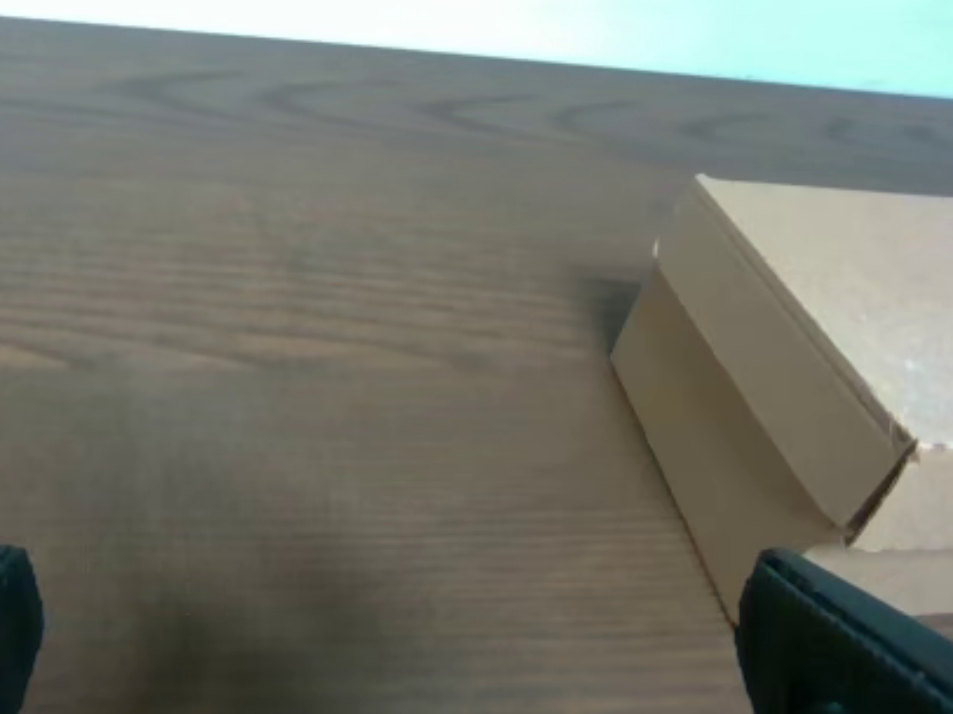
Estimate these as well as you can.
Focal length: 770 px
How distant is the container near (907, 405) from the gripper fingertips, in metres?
around 0.180 metres
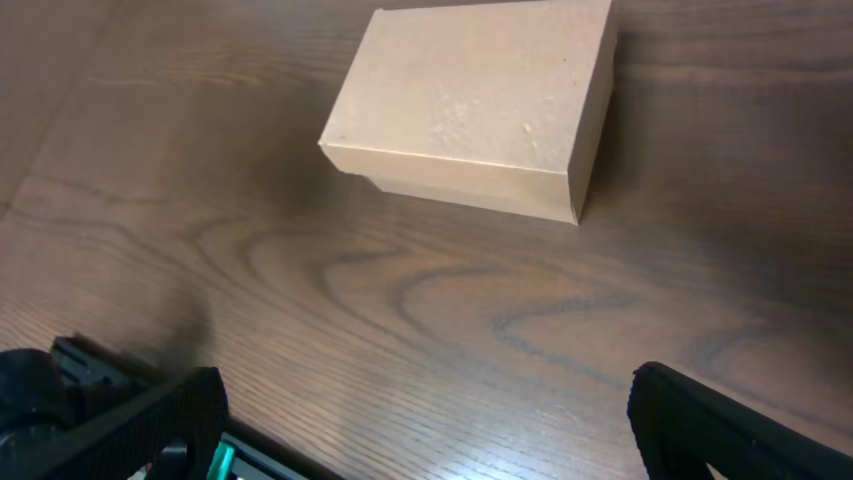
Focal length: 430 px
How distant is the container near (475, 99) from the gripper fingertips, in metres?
around 0.245 metres
